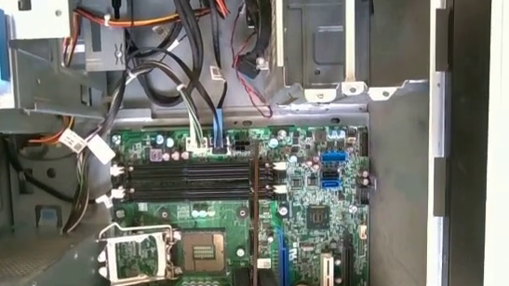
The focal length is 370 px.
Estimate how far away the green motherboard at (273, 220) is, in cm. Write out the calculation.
True size ~ 23.7 cm
Edges: (121, 225), (368, 218)
Size in pixels = sqrt((368 - 121)**2 + (225 - 218)**2) = 247 px
Distance = focal length * true size / size in pixels = 370 * 23.7 / 247 = 35.5 cm
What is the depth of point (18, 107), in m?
0.210
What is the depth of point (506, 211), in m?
0.188
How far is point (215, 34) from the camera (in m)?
0.342
